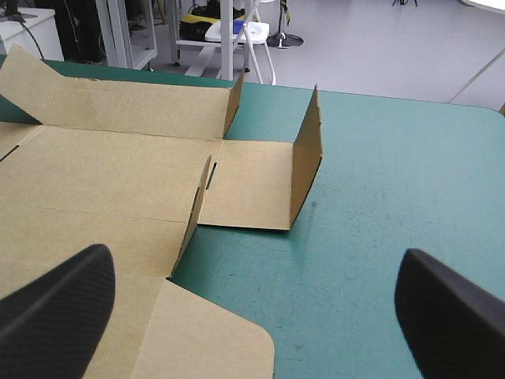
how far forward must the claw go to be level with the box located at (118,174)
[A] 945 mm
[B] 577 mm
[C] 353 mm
[C] 353 mm
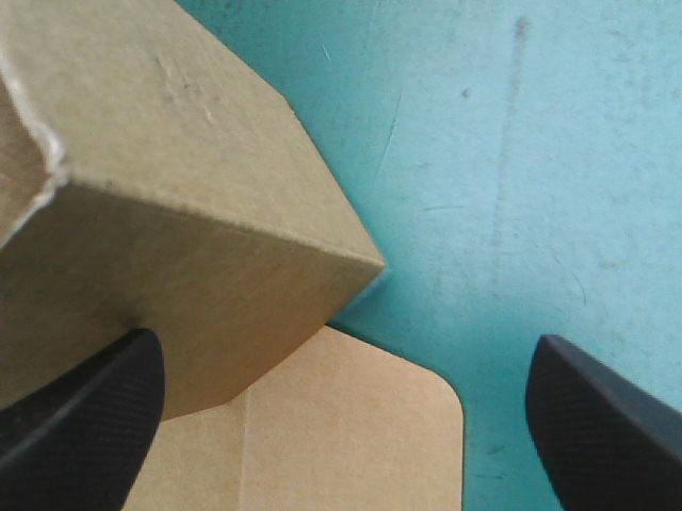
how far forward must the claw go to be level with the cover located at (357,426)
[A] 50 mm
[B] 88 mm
[B] 88 mm
